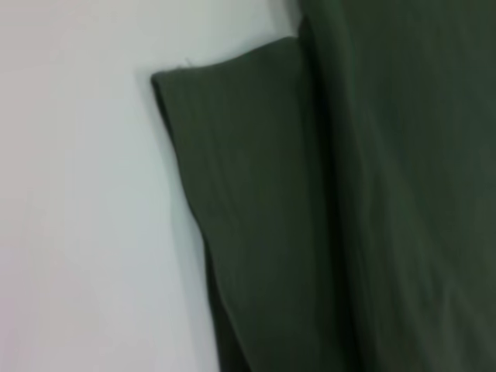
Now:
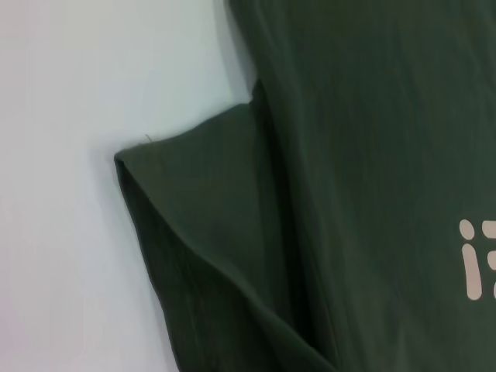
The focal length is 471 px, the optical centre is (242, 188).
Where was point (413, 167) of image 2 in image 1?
[462, 125]
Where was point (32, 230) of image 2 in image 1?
[61, 145]
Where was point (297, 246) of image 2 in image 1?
[340, 193]
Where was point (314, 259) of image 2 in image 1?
[360, 205]
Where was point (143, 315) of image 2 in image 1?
[176, 248]
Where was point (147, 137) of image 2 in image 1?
[187, 61]
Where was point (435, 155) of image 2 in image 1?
[485, 115]
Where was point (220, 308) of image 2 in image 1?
[257, 249]
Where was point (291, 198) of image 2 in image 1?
[336, 141]
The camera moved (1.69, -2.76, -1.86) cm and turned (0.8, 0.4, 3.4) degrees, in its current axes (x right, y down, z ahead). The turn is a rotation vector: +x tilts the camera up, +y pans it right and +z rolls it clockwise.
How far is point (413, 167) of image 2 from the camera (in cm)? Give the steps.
Same point in image 1: (462, 125)
Lens distortion: small
With the camera's turn undone = (462, 125) rotated by (-0.8, -0.4, -3.4) degrees = (454, 119)
Parallax in y = 119 - 167 = -48 px
Pixels from centre = 119 - 188 = -69 px
Depth = (focal length * move down - pixels from centre * move ahead) / parallax = (471 * (-2.76) - (-69) * (-1.86)) / (-48) = (-1299.96 - 128.34) / (-48) = -1428.3 / (-48) = 29.8 cm
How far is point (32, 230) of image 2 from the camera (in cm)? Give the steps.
Same point in image 1: (61, 145)
Lens distortion: small
With the camera's turn undone = (61, 145) rotated by (-0.8, -0.4, -3.4) degrees = (55, 162)
Parallax in y = 162 - 230 = -68 px
Pixels from centre = 162 - 188 = -26 px
Depth = (focal length * move down - pixels from centre * move ahead) / parallax = (471 * (-2.76) - (-26) * (-1.86)) / (-68) = (-1299.96 - 48.36) / (-68) = -1348.32 / (-68) = 19.8 cm
